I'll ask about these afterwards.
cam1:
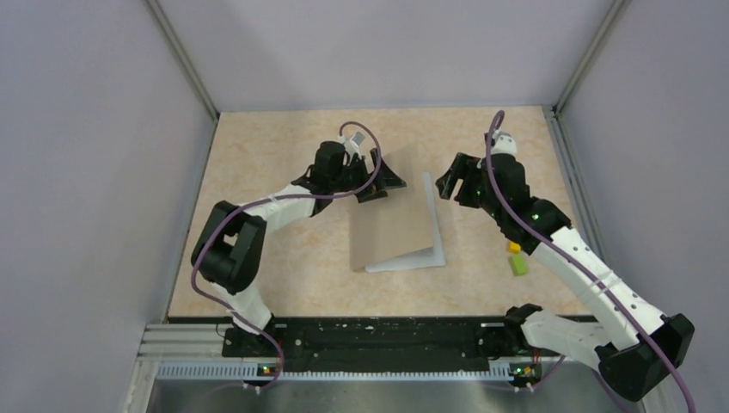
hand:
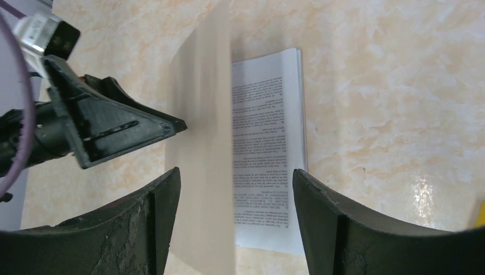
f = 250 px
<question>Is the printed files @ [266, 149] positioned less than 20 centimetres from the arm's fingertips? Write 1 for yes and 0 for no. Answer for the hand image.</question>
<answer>0</answer>
